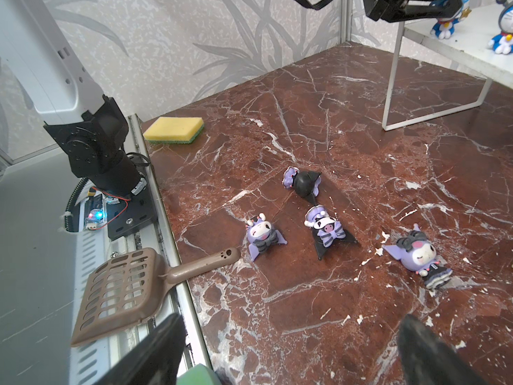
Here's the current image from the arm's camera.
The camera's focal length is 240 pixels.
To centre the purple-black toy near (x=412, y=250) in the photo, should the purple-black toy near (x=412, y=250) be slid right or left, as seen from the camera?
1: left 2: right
1
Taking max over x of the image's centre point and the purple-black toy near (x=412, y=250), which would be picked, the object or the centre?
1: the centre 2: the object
2
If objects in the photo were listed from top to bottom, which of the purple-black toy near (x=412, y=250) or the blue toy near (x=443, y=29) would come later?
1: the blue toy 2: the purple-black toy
2
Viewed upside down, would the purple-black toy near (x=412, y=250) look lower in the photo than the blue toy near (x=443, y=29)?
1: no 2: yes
1
